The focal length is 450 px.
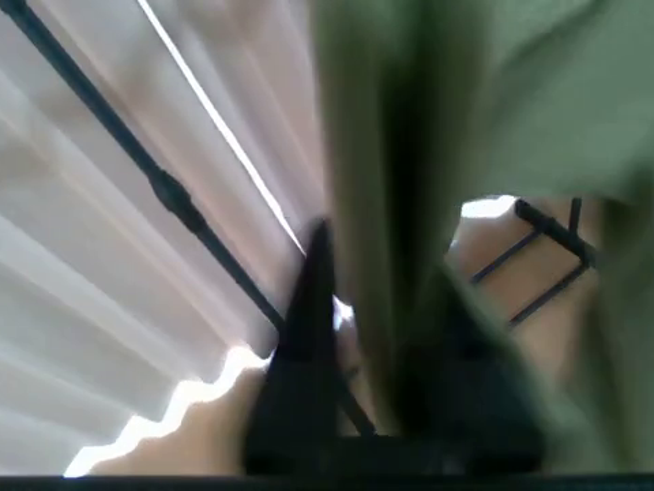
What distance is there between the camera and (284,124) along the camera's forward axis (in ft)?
2.874

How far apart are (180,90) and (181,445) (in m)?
0.997

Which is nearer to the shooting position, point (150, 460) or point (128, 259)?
point (128, 259)

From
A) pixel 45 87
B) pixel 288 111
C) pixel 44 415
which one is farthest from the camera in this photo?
pixel 44 415

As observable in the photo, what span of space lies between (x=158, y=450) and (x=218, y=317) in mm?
464

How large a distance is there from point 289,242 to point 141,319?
386 millimetres

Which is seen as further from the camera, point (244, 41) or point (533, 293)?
point (533, 293)

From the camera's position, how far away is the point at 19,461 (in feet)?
3.984

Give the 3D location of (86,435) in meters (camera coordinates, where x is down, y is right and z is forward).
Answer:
(0.531, -0.671, 1.248)

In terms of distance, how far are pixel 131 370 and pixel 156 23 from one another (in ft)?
2.783

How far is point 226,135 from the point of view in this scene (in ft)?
2.696

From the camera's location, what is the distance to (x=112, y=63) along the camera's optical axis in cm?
68.7

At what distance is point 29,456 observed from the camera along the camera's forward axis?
1.209 m

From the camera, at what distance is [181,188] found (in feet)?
1.824

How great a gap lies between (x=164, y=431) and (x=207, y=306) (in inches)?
18.59

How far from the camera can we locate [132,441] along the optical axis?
133.0 centimetres

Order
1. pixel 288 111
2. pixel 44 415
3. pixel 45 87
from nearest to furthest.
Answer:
1. pixel 45 87
2. pixel 288 111
3. pixel 44 415

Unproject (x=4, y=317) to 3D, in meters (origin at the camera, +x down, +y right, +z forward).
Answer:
(0.140, -0.630, 0.875)

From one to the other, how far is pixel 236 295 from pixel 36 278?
42.2cm

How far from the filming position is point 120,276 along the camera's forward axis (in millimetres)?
940

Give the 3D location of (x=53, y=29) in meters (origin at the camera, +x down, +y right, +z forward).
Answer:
(-0.307, -0.388, 0.636)

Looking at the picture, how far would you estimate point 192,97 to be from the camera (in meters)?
0.751

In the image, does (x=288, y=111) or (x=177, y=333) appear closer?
(x=288, y=111)
